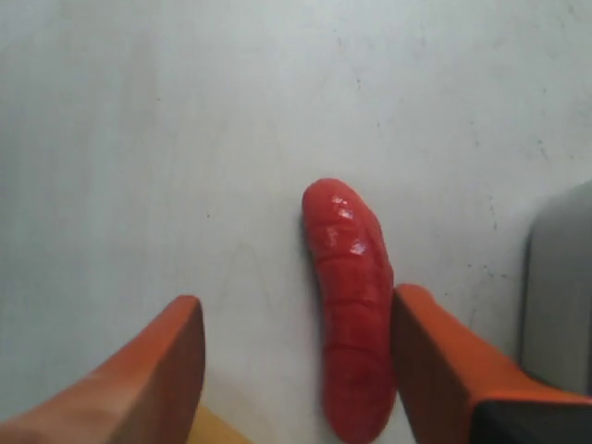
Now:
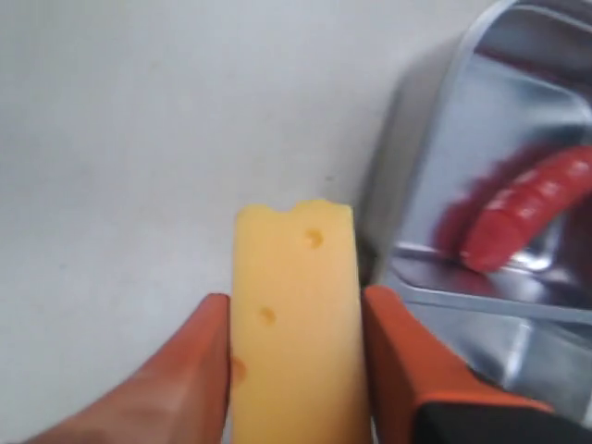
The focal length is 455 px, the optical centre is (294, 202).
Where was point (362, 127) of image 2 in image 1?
[510, 294]
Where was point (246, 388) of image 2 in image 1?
moved
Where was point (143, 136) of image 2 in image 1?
[248, 323]
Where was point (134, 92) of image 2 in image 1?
[238, 276]
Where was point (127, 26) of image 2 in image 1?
[231, 208]
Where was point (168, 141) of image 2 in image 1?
[275, 326]
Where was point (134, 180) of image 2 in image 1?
[238, 375]
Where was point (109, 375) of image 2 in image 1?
out of view
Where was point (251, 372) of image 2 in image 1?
moved
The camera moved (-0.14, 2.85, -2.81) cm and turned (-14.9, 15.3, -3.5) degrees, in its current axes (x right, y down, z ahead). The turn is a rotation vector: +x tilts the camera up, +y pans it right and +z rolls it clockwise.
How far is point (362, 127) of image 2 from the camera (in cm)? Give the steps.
Same point in image 1: (510, 294)
Lens distortion: small
Corrected for the turn = (510, 294) rotated by (14.9, -15.3, 3.5) degrees = (370, 179)
Disparity in y = 179 - 127 = 52 px
Pixels from centre = 179 - 202 = -23 px
Depth = (focal length * move down - pixels from centre * move ahead) / disparity = (455 * 2.85 - (-23) * (-2.81)) / 52 = (1296.75 - 64.63) / 52 = 1232.12 / 52 = 23.7 cm
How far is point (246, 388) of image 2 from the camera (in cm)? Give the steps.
Same point in image 1: it moved, so can't triangulate
Estimated depth ≈ 9.5 cm
